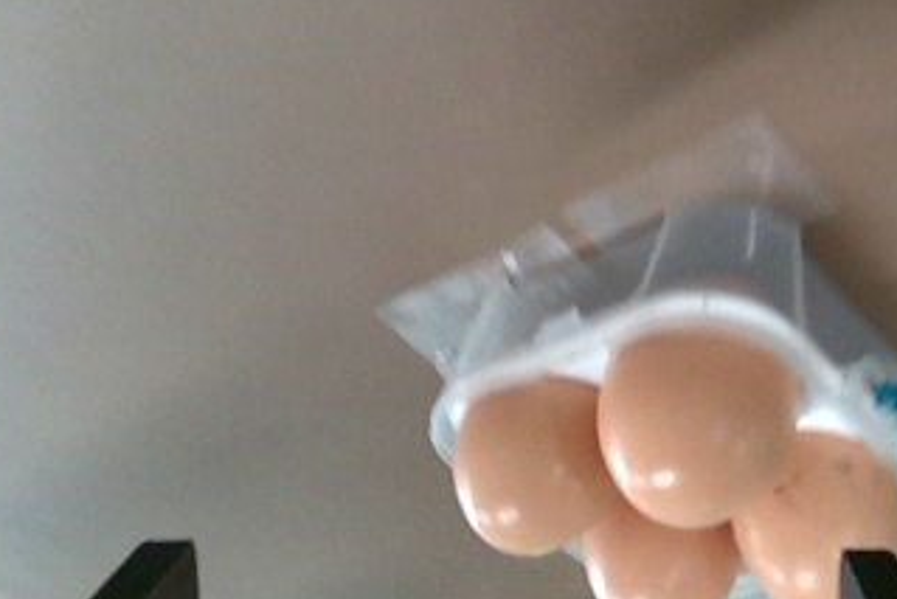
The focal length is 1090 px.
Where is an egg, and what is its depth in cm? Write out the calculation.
Pixel: (695, 403)
Edge pixels: (678, 527), (710, 330)
Span in pixels = √((710 - 678)² + (527 - 330)²) = 200 px
Physical span ≈ 4.1 cm
Distance from the camera = focal length · physical span / span in pixels = 1090 · 4.1 / 200 = 22.3 cm
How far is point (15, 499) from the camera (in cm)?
44.4
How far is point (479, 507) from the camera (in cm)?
25.0
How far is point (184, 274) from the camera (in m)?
0.31
